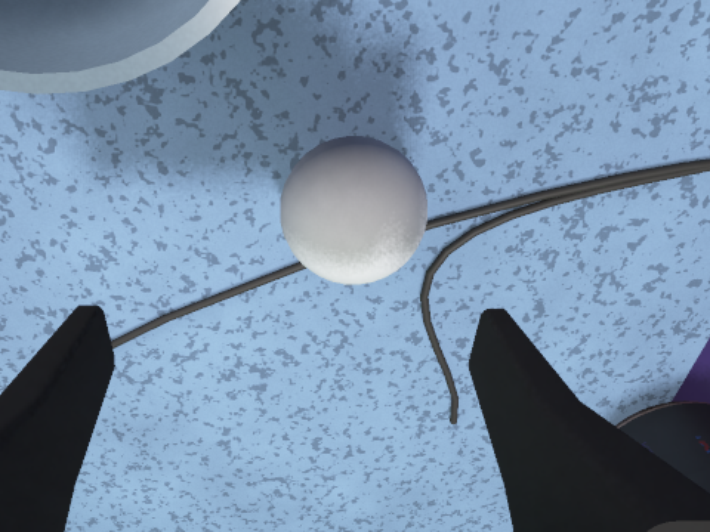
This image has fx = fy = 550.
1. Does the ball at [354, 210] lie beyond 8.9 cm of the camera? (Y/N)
Y
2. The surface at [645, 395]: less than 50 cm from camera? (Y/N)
Y
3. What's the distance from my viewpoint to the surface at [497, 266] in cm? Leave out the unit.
20.5
